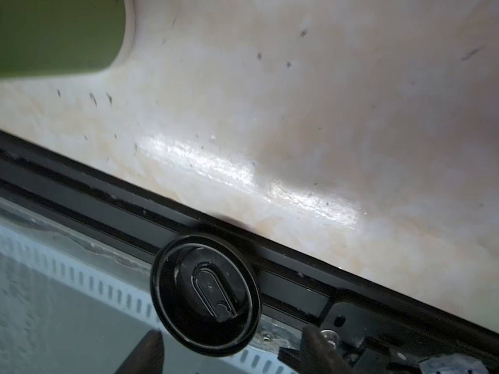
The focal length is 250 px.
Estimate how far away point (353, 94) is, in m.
0.139
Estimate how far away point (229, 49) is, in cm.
14.7
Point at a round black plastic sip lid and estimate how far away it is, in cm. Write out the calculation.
Position in the image: (202, 279)
Edge pixels: (197, 234), (213, 356)
Span in the image = √((213 − 197)² + (356 − 234)²) = 123 px
Actual span ≈ 9.0 cm
Distance = focal length × actual span / span in the image = 250 × 9.0 / 123 = 18.3 cm
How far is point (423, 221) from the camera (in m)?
0.152
